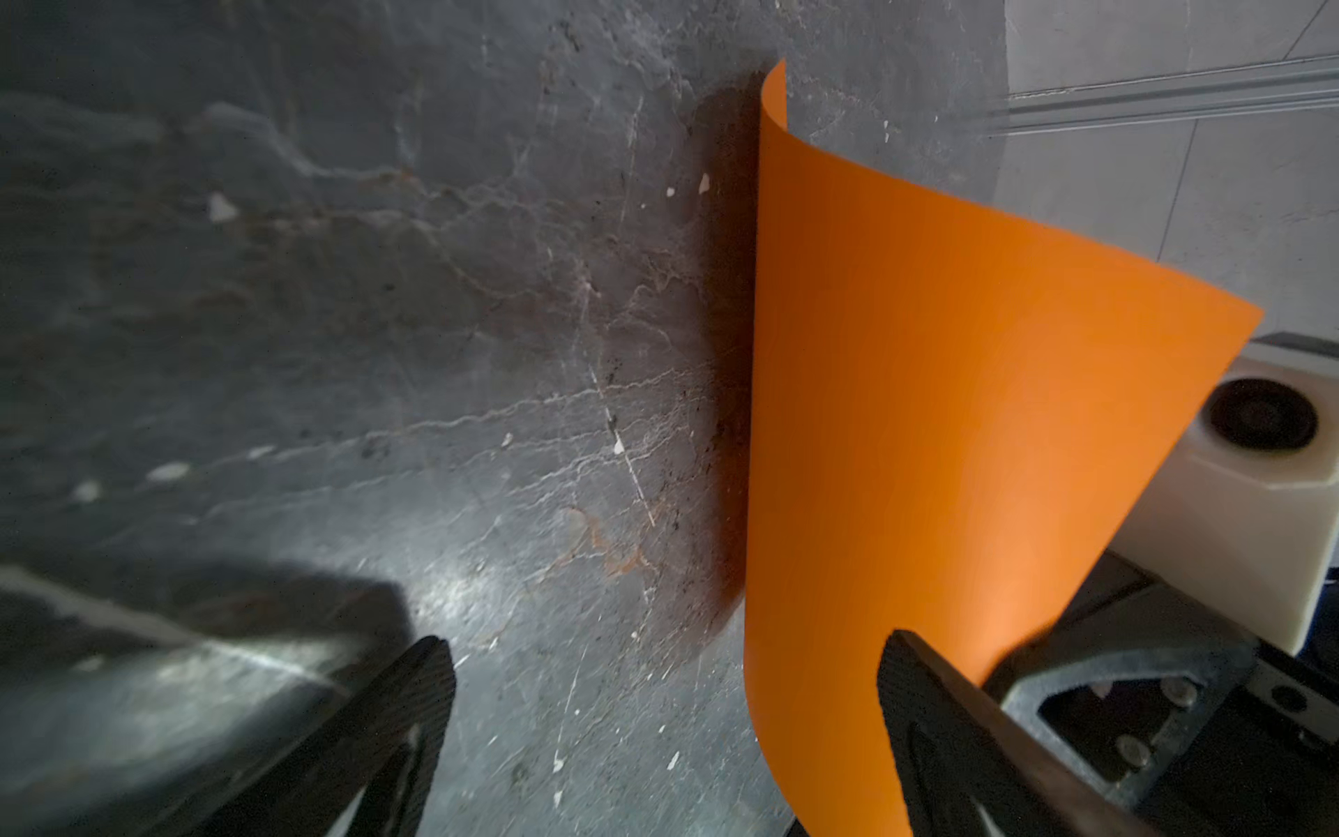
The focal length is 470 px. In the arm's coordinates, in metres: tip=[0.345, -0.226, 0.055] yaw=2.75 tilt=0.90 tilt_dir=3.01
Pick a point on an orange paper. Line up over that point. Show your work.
Orange paper: at (987, 367)
Where the gripper would land: (533, 580)
Gap right in the image: about 0.050 m
Gap up in the image: about 0.055 m
Image right, in the arm's axes = (cos(yaw), sin(yaw)) = (cos(2.75), sin(2.75)) = (-0.924, 0.382)
Image up, in the arm's axes = (-sin(yaw), cos(yaw)) = (-0.382, -0.924)
Move = gap right * image right + gap up * image up = 0.050 * (-0.924, 0.382) + 0.055 * (-0.382, -0.924) = (-0.067, -0.032) m
New position = tip + move = (0.345, -0.226) + (-0.067, -0.032) = (0.278, -0.258) m
Distance to move = sqrt((-0.067)^2 + (-0.032)^2) = 0.074 m
Lined up already (within 0.02 m)? 0.074 >= 0.02, so no
